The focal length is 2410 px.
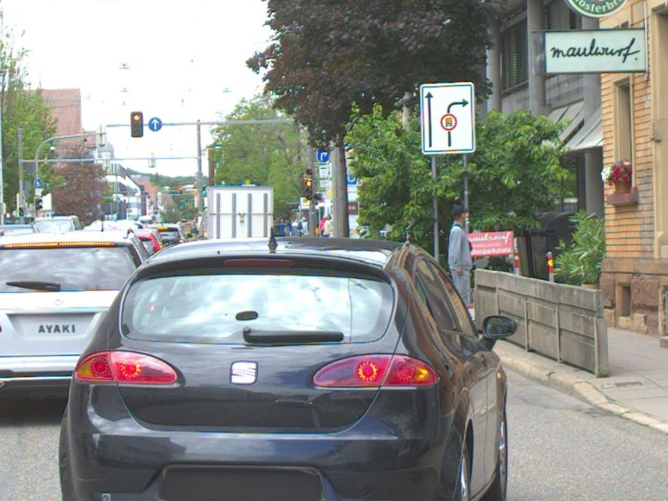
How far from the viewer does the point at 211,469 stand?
371 inches

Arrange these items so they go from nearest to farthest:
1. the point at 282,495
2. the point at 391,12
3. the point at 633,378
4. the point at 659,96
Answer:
the point at 282,495, the point at 633,378, the point at 659,96, the point at 391,12

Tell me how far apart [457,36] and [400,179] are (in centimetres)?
625

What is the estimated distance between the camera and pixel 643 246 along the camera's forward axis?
29.6 m

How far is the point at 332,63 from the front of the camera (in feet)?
194

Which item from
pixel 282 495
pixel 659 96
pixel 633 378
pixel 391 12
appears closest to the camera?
pixel 282 495

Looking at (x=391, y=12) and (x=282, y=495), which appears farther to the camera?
(x=391, y=12)

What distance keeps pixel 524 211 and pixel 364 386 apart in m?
32.7

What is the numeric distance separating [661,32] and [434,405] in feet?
61.8

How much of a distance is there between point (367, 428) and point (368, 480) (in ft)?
0.79

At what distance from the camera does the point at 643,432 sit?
61.1ft

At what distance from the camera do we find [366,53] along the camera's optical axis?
157 feet

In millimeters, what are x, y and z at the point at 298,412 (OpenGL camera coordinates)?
(-138, -631, -9443)

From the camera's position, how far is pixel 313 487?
9.30 metres

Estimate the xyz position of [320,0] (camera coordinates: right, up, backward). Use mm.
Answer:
(-273, 4981, -48359)

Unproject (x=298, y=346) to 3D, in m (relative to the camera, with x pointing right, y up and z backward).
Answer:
(-0.14, -0.37, -9.55)

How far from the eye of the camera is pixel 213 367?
9528 millimetres

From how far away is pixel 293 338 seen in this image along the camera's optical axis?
10123mm

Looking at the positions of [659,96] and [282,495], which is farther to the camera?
[659,96]

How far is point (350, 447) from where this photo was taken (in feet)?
30.7

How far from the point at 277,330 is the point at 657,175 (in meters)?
19.0

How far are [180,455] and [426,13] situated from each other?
1521 inches

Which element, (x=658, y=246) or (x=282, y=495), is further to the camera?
(x=658, y=246)
